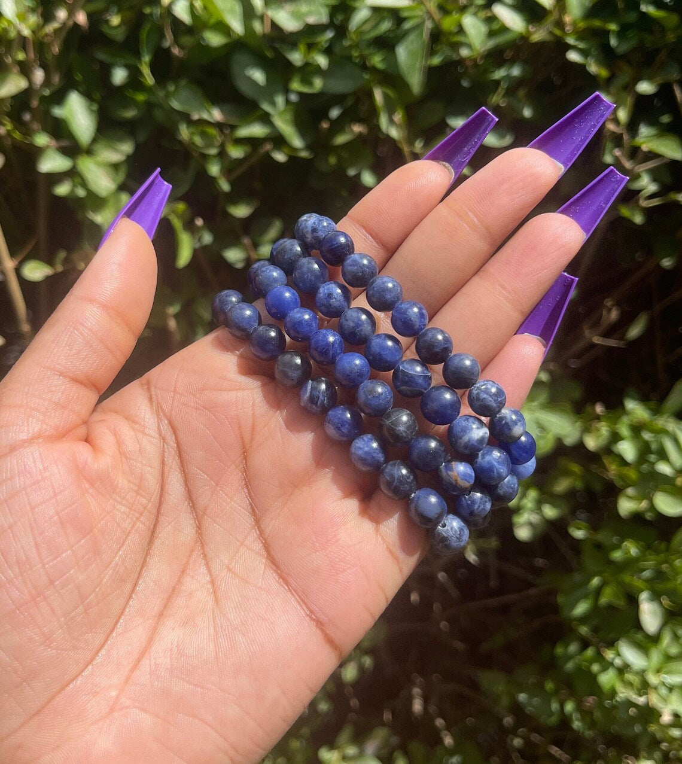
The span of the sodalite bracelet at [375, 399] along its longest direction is 75 mm.
